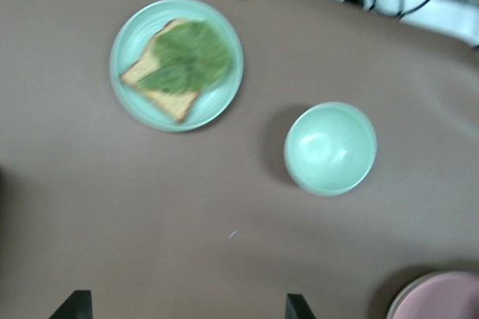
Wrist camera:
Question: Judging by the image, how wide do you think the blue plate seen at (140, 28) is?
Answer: 21.0 centimeters

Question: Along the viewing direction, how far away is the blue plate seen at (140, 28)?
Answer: 51.0 centimeters

